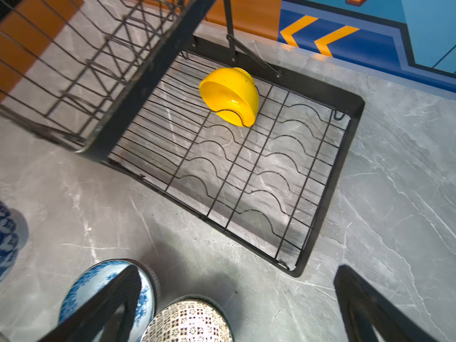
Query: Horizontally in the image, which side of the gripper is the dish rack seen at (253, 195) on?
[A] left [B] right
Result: B
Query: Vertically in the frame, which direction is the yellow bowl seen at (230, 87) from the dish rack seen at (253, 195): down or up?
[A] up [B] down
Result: A
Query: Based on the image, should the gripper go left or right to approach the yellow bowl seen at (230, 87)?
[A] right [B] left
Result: B
